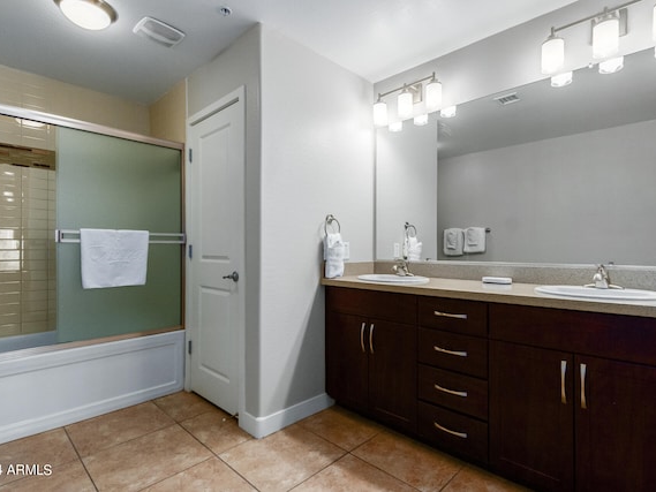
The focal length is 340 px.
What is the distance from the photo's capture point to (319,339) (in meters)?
2.29

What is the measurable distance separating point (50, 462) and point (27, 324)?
118cm

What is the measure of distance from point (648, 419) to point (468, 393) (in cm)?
63

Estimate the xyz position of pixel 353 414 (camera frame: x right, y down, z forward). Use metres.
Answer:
(0.16, 1.08, 2.20)

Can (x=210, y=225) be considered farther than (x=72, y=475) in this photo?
Yes

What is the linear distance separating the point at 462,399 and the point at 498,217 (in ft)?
3.55

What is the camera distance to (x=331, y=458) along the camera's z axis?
1.74 metres

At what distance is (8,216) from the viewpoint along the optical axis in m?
2.63

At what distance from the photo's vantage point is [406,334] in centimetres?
182

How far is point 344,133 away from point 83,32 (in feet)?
5.55

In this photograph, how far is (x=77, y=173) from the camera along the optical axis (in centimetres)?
228

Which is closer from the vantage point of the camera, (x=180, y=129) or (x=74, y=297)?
(x=74, y=297)

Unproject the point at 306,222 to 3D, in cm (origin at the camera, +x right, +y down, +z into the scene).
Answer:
(-14, -15, 219)

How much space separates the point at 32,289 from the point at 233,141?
192 centimetres

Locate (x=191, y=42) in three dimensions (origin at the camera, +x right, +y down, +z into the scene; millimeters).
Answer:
(-848, -1277, 2191)

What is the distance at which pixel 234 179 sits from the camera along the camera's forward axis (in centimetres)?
218

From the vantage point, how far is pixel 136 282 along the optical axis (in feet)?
7.94

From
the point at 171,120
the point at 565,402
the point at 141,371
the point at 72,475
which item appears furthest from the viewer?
the point at 171,120

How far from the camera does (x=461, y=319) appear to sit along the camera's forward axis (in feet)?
5.24

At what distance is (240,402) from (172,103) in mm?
2420

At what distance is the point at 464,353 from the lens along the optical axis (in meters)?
1.59

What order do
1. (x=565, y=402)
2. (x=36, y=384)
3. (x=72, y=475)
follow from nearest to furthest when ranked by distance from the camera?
(x=565, y=402), (x=72, y=475), (x=36, y=384)

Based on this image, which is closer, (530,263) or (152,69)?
(530,263)
